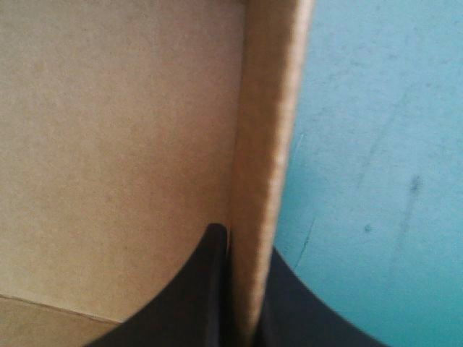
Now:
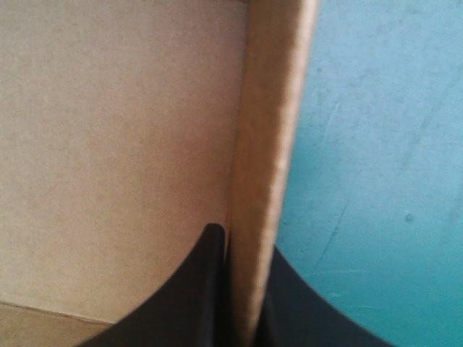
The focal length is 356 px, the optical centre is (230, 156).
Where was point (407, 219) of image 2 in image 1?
[366, 229]
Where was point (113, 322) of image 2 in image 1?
[122, 321]
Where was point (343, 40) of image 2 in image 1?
[304, 86]
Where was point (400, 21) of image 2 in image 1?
[347, 72]
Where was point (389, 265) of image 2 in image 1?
[354, 270]
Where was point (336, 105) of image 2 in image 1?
[301, 135]
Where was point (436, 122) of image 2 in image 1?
[382, 149]
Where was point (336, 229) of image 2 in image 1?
[307, 238]
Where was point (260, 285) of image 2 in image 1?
on the gripper
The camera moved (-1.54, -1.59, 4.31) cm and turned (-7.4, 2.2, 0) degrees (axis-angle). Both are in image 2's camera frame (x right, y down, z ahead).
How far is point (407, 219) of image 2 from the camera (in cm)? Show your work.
Same point in image 1: (366, 229)
Lens distortion: small
Corrected for the turn = (366, 229) rotated by (7.4, -2.2, 0) degrees = (348, 181)
Parallax in x = 348 − 407 = -59 px
Pixels from centre = 348 − 230 = 118 px
Depth = (focal length × move right − pixels from centre × move ahead) / parallax = (356 × (-1.54) − 118 × 4.31) / (-59) = (-548.24 − 508.58) / (-59) = -1056.82 / (-59) = 17.9 cm
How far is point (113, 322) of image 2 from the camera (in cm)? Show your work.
Same point in image 1: (122, 321)
Lens distortion: small
Corrected for the turn = (122, 321) rotated by (7.4, -2.2, 0) degrees = (113, 270)
Parallax in y = 270 − 322 = -52 px
Pixels from centre = 270 − 156 = 114 px
Depth = (focal length × move down − pixels from centre × move ahead) / parallax = (356 × (-1.59) − 114 × 4.31) / (-52) = (-566.04 − 491.34) / (-52) = -1057.38 / (-52) = 20.3 cm
